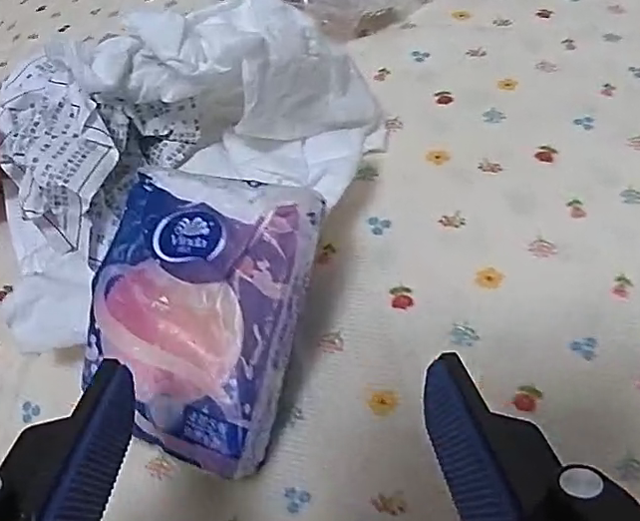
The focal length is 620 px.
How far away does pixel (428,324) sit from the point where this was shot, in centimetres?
16.8 centimetres
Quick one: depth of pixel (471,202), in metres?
0.190 metres
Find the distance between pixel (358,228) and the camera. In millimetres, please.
193 millimetres
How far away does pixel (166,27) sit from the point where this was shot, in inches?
6.5 inches
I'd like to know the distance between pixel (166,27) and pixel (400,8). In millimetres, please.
135 millimetres
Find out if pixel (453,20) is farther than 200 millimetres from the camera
Yes
